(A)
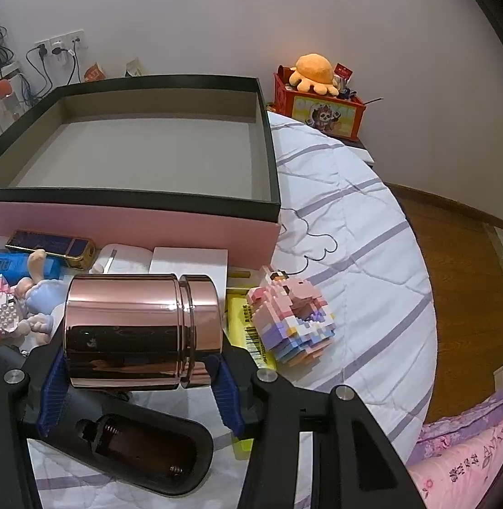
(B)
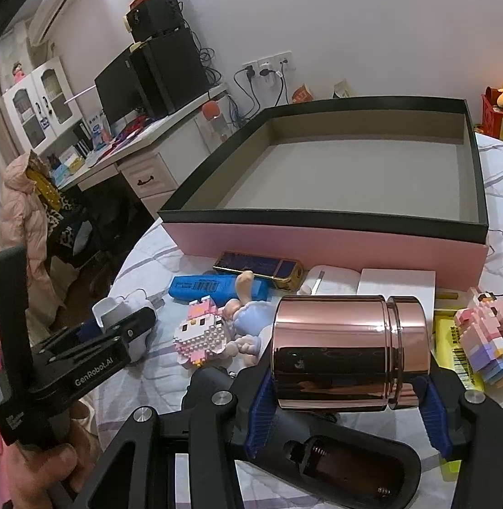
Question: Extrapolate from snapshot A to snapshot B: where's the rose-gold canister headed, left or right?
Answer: right

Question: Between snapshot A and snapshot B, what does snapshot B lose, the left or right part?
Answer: right

